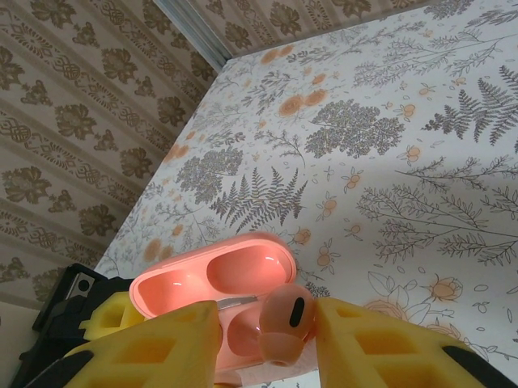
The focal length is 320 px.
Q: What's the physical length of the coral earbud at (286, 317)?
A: 2 centimetres end to end.
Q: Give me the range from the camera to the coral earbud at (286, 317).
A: I'd say 9 centimetres.
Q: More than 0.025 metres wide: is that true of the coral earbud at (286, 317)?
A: nope
